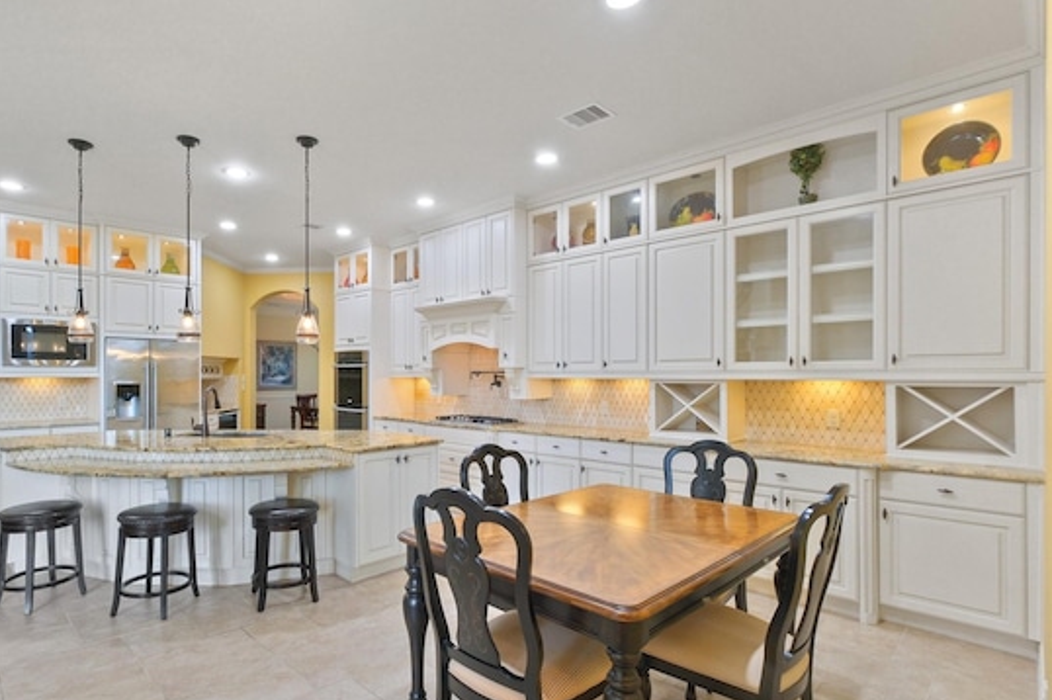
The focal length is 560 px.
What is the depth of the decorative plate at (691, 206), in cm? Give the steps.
Endpoints: (668, 212), (715, 204)
Physical size ≈ 35.0 cm
Size in the image = √((715 − 668)² + (212 − 204)²) = 48 px
Distance = focal length × physical size / size in the image = 560 × 35.0 / 48 = 408.3 cm
